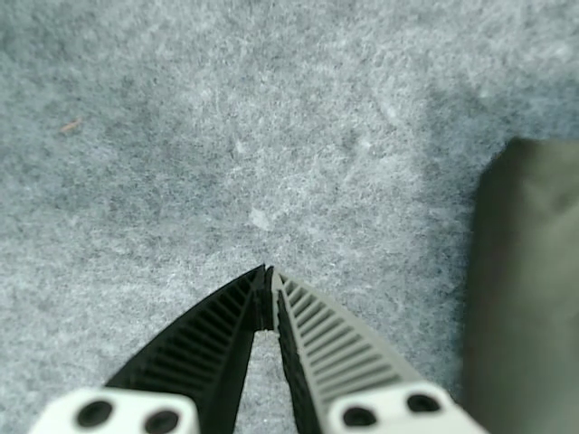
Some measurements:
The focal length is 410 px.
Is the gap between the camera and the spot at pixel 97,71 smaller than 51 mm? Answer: No.
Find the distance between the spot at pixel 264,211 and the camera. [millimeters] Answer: I'd estimate 127 mm.
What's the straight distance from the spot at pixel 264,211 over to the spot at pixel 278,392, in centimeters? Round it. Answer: About 7 cm apart.
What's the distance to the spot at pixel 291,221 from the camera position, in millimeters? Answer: About 128 mm.
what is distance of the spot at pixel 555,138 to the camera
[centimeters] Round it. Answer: About 12 cm.
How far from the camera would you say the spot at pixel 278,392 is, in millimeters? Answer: The camera is 153 mm from the spot at pixel 278,392.
